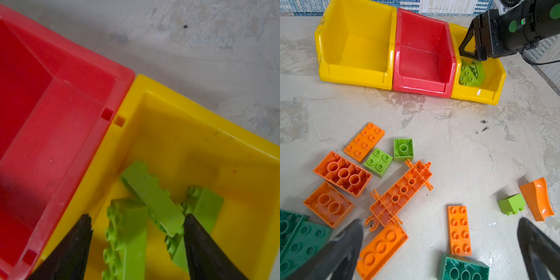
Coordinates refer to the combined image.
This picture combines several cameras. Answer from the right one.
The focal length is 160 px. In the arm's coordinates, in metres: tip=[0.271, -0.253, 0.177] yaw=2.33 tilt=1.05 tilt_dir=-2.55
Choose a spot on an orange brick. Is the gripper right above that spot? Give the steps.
Orange brick: at (458, 230)
Where the gripper would land: (408, 233)
Offset right in the image ≈ 0.076 m
Offset up in the image ≈ 0.003 m
Image right, in the arm's axes = (cos(yaw), sin(yaw)) = (cos(2.33), sin(2.33)) = (-0.688, 0.725)
Image up, in the arm's axes = (-sin(yaw), cos(yaw)) = (-0.725, -0.688)
Move = offset right × image right + offset up × image up = 0.076 × (-0.688, 0.725) + 0.003 × (-0.725, -0.688) = (-0.054, 0.053) m
New position = tip + move = (0.271, -0.253) + (-0.054, 0.053) = (0.217, -0.200) m
Distance to move = √((-0.054)² + 0.053²) = 0.076 m
Lined up (within 0.02 m)? 0.076 ≥ 0.02, so no
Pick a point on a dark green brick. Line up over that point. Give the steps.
Dark green brick: at (463, 269)
Where the gripper would land: (408, 233)
Offset right in the image ≈ 0.075 m
Offset up in the image ≈ -0.038 m
Image right, in the arm's axes = (cos(yaw), sin(yaw)) = (cos(2.33), sin(2.33)) = (-0.688, 0.725)
Image up, in the arm's axes = (-sin(yaw), cos(yaw)) = (-0.725, -0.688)
Move = offset right × image right + offset up × image up = 0.075 × (-0.688, 0.725) + (-0.038) × (-0.725, -0.688) = (-0.024, 0.081) m
New position = tip + move = (0.271, -0.253) + (-0.024, 0.081) = (0.247, -0.172) m
Distance to move = √((-0.024)² + 0.081²) = 0.084 m
Already lined up (within 0.02 m)? 0.084 ≥ 0.02, so no
